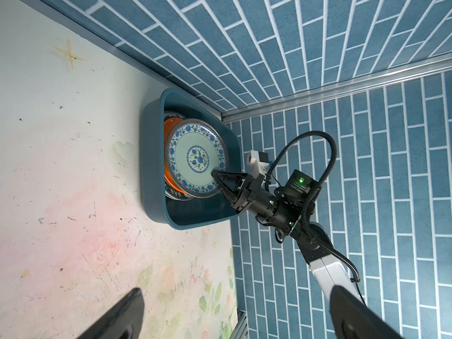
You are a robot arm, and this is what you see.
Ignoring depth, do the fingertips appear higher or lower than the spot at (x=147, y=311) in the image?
higher
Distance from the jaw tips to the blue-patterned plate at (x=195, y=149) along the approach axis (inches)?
13.4in
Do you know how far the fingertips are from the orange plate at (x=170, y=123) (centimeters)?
34.7cm
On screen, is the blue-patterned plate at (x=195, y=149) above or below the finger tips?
above
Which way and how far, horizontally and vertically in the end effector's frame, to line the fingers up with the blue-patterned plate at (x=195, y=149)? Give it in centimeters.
9.1cm to the left, 4.1cm down
